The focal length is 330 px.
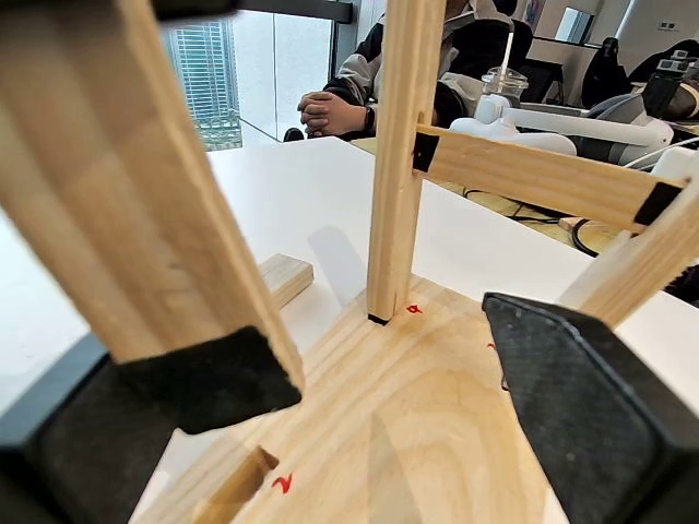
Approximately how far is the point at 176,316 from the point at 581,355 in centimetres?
7.7

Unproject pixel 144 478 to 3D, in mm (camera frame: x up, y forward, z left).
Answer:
(-39, 66, 40)

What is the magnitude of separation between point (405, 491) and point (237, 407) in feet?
0.335

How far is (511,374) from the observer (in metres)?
0.084

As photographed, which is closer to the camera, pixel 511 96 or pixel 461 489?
pixel 461 489

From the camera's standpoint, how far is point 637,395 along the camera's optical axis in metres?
0.051

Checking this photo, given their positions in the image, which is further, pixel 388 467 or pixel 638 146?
pixel 638 146

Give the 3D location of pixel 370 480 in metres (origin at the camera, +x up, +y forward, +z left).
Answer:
(-0.086, 0.144, -0.010)

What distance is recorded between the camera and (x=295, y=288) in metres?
0.266

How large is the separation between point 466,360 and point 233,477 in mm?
139

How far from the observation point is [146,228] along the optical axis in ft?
0.189

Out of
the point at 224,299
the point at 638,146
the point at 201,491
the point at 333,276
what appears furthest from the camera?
the point at 638,146

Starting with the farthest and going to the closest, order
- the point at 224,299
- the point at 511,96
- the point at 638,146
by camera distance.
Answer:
1. the point at 511,96
2. the point at 638,146
3. the point at 224,299

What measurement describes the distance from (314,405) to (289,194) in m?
0.302

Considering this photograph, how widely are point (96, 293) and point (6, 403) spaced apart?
189 mm

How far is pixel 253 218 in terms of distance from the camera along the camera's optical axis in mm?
357

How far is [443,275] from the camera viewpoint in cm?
30.9

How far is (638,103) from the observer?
19.68 inches

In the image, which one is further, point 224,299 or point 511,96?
point 511,96

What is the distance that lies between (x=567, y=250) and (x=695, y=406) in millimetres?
191

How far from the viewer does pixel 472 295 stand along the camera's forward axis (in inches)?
11.45

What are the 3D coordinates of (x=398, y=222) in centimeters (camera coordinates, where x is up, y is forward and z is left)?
(3.5, 18.8, -2.8)

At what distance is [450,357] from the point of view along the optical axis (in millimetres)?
202
